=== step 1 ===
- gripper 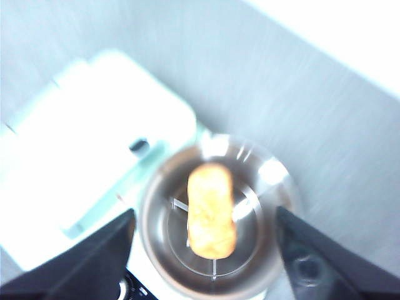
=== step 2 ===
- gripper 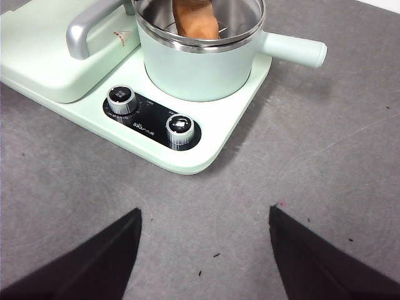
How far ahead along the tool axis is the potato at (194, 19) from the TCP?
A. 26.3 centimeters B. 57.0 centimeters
A. 26.3 centimeters
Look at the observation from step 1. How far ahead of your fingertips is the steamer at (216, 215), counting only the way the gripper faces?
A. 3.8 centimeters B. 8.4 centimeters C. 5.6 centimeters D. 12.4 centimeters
D. 12.4 centimeters
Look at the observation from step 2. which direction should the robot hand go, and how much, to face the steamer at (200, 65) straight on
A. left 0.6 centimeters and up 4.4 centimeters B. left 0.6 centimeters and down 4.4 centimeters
A. left 0.6 centimeters and up 4.4 centimeters
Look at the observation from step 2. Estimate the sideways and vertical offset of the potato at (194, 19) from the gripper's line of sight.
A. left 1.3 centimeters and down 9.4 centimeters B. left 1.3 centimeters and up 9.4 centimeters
B. left 1.3 centimeters and up 9.4 centimeters
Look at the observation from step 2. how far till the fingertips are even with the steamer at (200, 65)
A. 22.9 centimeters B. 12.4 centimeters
A. 22.9 centimeters
